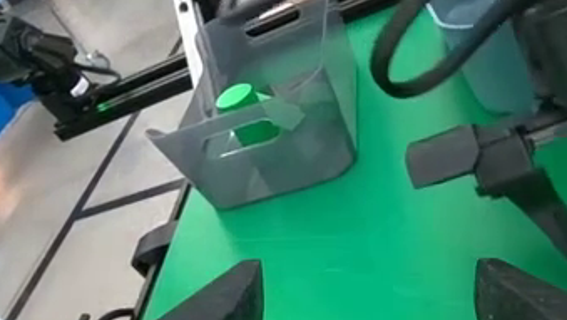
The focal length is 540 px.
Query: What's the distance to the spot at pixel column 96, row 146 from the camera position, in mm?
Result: Roughly 2998 millimetres from the viewpoint.
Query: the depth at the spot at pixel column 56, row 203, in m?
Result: Its depth is about 2.687 metres.
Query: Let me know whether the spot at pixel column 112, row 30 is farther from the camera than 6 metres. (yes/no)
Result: no
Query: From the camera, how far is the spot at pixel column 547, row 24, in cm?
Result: Its depth is about 16.9 centimetres.
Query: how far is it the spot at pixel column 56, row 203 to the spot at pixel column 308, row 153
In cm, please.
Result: That's roughly 258.4 centimetres.
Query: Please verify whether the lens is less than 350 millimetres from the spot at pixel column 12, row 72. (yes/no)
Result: no
